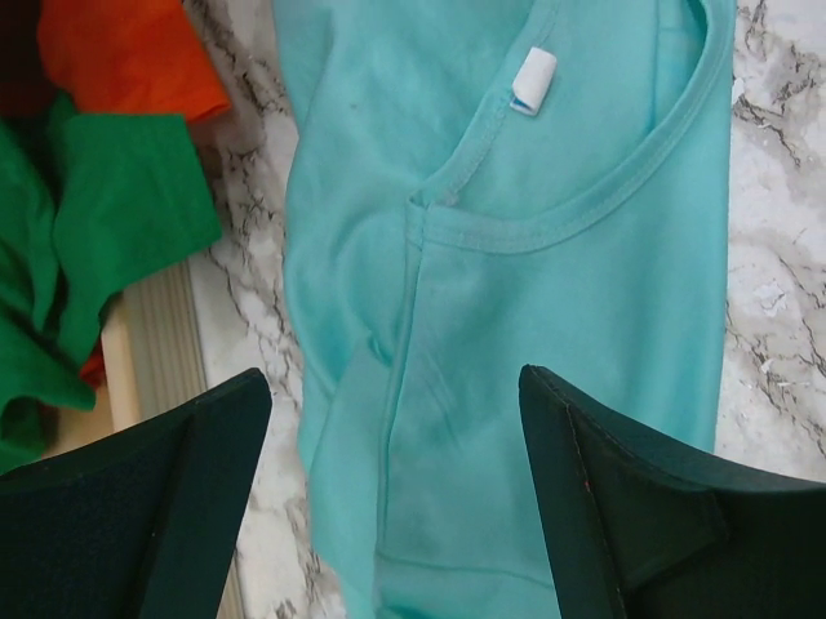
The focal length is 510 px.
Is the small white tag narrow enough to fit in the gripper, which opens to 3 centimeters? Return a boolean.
True
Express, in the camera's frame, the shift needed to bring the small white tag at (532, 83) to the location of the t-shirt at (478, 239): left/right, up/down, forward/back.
2.6 centimeters left, 7.2 centimeters down, 1.7 centimeters back.
